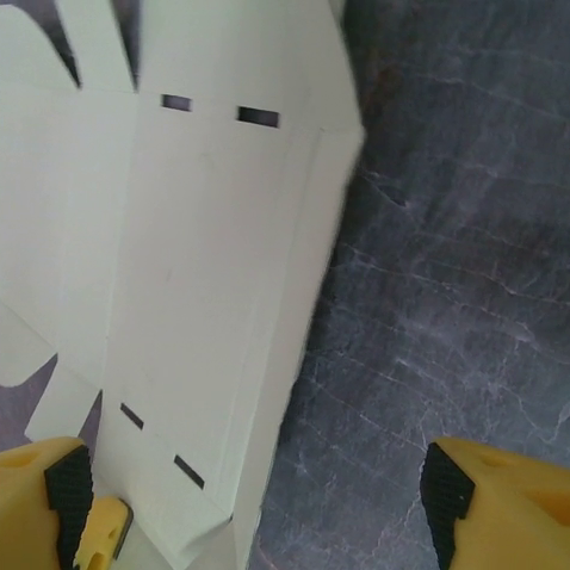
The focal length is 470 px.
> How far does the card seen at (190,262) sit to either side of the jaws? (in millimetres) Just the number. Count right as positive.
-27
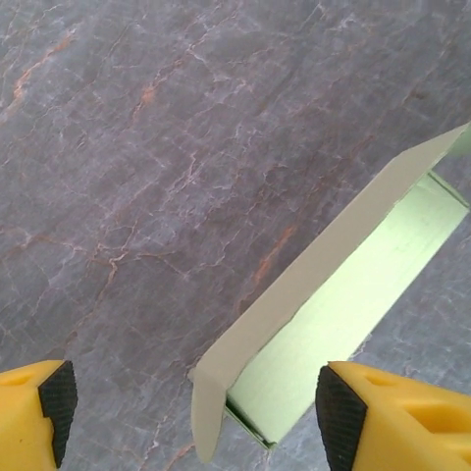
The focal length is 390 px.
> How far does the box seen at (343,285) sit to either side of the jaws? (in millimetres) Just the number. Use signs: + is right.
65
